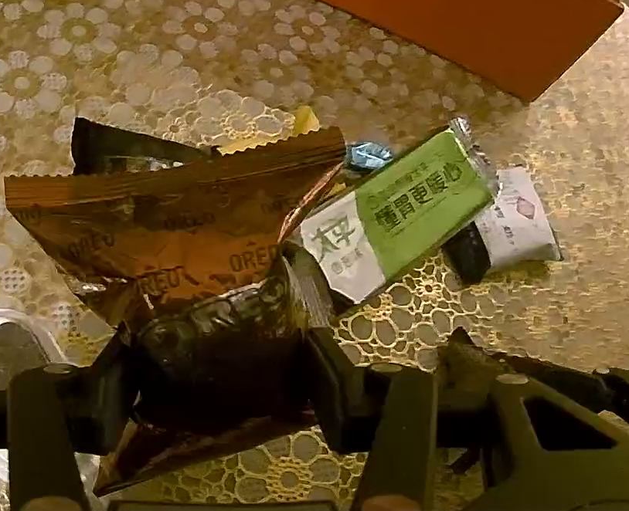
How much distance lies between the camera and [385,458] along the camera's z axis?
3.01 inches

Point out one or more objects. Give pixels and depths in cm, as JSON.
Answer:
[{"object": "crinkly copper-brown foil Oreo bag", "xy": [175, 222], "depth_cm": 12.9}]

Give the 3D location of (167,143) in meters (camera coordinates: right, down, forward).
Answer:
(-0.060, -0.046, 0.229)

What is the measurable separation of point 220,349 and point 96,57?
0.670ft

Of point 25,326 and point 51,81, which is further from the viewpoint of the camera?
point 51,81

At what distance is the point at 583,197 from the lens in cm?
38.1

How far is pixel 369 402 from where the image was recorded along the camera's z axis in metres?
0.106

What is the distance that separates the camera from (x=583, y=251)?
14.09 inches

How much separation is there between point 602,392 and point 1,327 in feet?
0.835

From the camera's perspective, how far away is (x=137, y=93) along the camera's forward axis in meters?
0.269

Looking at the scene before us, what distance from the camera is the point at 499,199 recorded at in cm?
31.5

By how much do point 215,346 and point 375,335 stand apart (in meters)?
0.151

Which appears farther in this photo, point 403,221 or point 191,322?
point 403,221

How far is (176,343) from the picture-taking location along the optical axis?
0.412 ft

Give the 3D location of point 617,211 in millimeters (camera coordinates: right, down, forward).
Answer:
(230, -28, 395)

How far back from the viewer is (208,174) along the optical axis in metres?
0.131

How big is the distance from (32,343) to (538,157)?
33.0cm

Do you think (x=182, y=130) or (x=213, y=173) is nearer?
(x=213, y=173)
